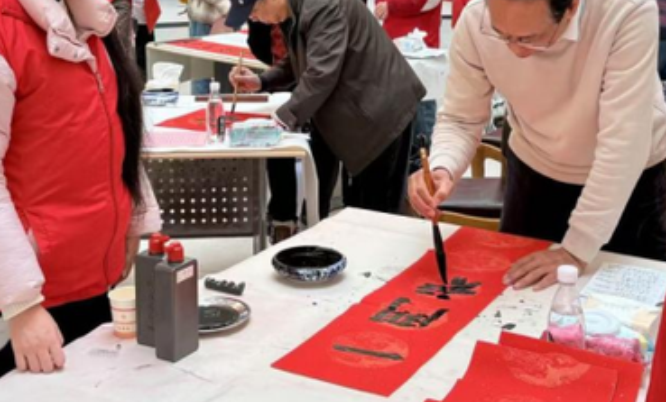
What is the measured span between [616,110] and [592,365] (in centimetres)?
78

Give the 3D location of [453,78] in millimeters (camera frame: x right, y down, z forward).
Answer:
(300, -305, 2619)

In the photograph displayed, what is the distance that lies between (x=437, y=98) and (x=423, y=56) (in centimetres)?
30

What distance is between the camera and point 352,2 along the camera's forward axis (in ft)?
12.1

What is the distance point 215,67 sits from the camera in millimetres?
6097

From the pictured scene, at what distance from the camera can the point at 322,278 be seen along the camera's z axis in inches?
89.0

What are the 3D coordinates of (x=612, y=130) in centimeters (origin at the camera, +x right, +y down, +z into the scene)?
(62, -16, 236)

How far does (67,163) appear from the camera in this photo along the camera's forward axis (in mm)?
1937

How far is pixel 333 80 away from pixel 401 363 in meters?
1.96

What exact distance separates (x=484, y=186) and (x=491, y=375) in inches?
82.0

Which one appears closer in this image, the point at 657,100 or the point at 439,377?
the point at 439,377

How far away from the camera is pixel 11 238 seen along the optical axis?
5.94 feet

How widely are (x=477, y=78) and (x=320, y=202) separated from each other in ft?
5.74

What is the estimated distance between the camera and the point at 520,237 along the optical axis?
259 cm

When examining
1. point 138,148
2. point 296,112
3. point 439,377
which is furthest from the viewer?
point 296,112

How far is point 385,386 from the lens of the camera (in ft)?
5.84

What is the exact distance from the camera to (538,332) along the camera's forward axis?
2029mm

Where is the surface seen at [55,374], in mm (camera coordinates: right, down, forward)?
(-475, 295, 1813)

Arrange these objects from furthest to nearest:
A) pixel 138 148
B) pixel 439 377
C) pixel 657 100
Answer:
pixel 657 100 > pixel 138 148 > pixel 439 377

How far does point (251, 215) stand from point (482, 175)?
1022 mm

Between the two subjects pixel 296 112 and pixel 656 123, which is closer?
pixel 656 123

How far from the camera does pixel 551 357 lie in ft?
5.86

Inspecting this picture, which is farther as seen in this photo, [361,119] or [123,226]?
[361,119]
